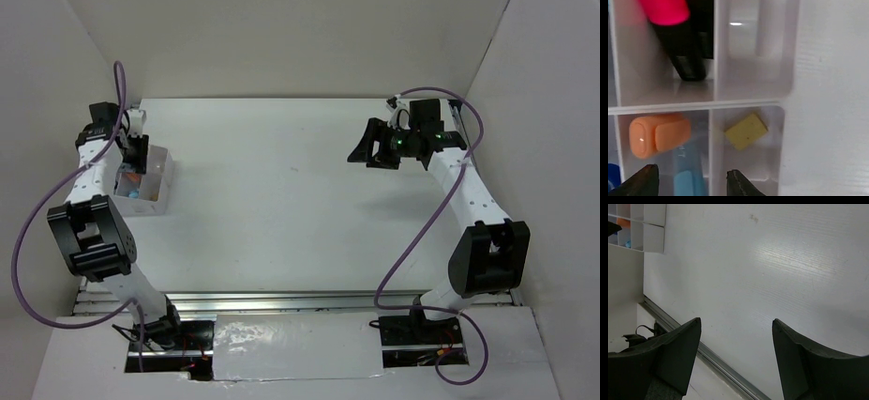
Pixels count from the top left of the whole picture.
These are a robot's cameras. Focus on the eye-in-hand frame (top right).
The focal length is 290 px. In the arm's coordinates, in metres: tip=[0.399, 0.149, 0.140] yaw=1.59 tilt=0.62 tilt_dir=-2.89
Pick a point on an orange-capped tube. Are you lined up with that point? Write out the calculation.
Orange-capped tube: at (660, 136)
Going straight down, the gripper lands at: (702, 152)
Error right in the image ≈ -0.024 m
Error up in the image ≈ 0.012 m
Image right, in the arm's axes = (cos(yaw), sin(yaw)) = (cos(1.59), sin(1.59)) = (-0.019, 1.000)
Image up, in the arm's axes = (-sin(yaw), cos(yaw)) = (-1.000, -0.019)
Move = error right × image right + error up × image up = -0.024 × (-0.019, 1.000) + 0.012 × (-1.000, -0.019) = (-0.012, -0.024) m
New position = tip + move = (0.399, 0.149) + (-0.012, -0.024) = (0.387, 0.125) m
Length of the move = √((-0.012)² + (-0.024)²) = 0.027 m
Lined up (within 0.02 m)? 0.027 ≥ 0.02, so no
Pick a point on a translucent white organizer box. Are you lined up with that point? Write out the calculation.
Translucent white organizer box: at (716, 72)
Going straight down, the gripper lands at: (702, 152)
Error right in the image ≈ 0.008 m
Error up in the image ≈ 0.049 m
Image right, in the arm's axes = (cos(yaw), sin(yaw)) = (cos(1.59), sin(1.59)) = (-0.019, 1.000)
Image up, in the arm's axes = (-sin(yaw), cos(yaw)) = (-1.000, -0.019)
Move = error right × image right + error up × image up = 0.008 × (-0.019, 1.000) + 0.049 × (-1.000, -0.019) = (-0.049, 0.007) m
New position = tip + move = (0.399, 0.149) + (-0.049, 0.007) = (0.350, 0.156) m
Length of the move = √((-0.049)² + 0.007²) = 0.049 m
Lined up (within 0.02 m)? 0.049 ≥ 0.02, so no
